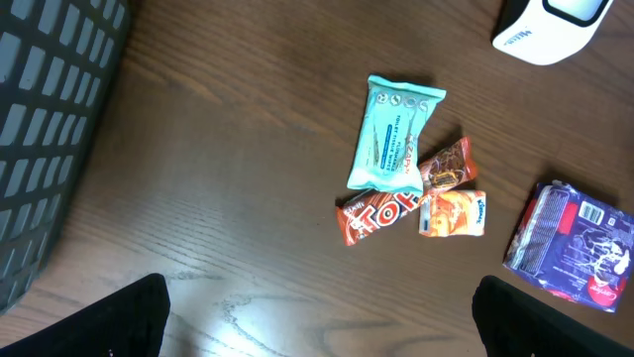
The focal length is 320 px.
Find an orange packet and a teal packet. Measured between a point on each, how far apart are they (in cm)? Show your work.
Orange packet: pixel (452, 209), depth ≈ 37.1 cm
Teal packet: pixel (401, 102), depth ≈ 34.6 cm
Gap across the image ≈ 13.4 cm
Depth gap = 37.1 - 34.6 = 2.5 cm
Distance = √(gap across the image² + depth gap²) = √(13.4² + 2.5²) = 13.6 cm
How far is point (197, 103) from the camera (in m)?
0.34
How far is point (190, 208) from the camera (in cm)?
35.0
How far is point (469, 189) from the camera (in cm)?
37.8
